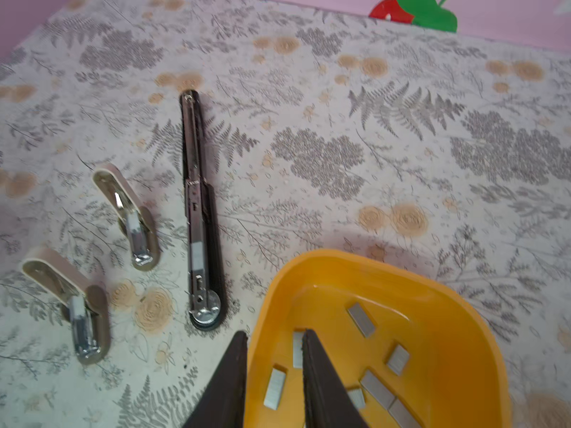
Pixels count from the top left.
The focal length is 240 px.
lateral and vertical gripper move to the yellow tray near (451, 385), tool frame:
14.0 centimetres to the right; 11.4 centimetres down
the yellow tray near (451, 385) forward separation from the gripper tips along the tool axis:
4.6 centimetres
